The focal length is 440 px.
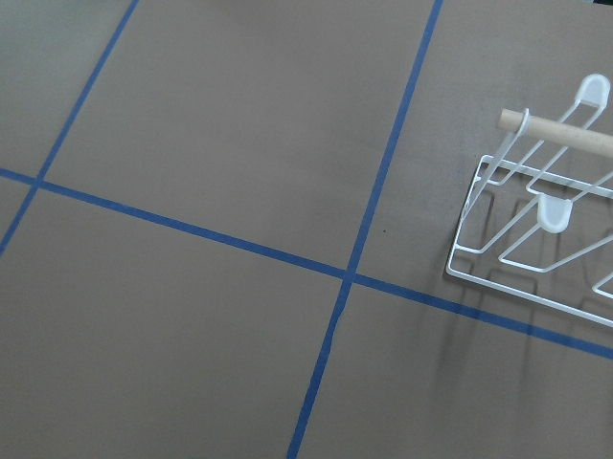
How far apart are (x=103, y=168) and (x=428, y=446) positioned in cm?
46.0

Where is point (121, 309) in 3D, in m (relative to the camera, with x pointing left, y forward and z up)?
(0.197, 0.468, -0.086)

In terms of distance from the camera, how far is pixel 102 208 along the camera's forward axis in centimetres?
51.1

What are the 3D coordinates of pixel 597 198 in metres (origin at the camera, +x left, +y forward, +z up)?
(-0.291, 0.444, 0.030)

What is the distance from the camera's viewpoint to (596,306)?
41.1 centimetres

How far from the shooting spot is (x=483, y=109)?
19.40 inches

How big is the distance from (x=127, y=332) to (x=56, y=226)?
16.0 cm

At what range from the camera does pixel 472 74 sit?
0.510m

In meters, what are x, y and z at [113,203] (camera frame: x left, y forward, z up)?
(0.224, 0.512, 0.029)

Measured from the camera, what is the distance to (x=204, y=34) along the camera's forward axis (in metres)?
0.577

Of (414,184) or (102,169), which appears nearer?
(414,184)

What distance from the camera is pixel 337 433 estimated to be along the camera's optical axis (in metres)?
0.404

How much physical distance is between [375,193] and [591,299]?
0.227m

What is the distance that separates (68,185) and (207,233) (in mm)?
189

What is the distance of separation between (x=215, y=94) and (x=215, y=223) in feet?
0.557

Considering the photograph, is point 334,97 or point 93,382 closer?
point 93,382

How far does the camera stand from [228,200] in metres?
0.495

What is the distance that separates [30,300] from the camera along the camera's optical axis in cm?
48.4

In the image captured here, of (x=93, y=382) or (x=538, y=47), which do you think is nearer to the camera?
(x=93, y=382)

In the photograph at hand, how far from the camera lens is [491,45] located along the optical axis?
51.9 cm

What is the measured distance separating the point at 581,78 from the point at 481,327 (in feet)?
1.000
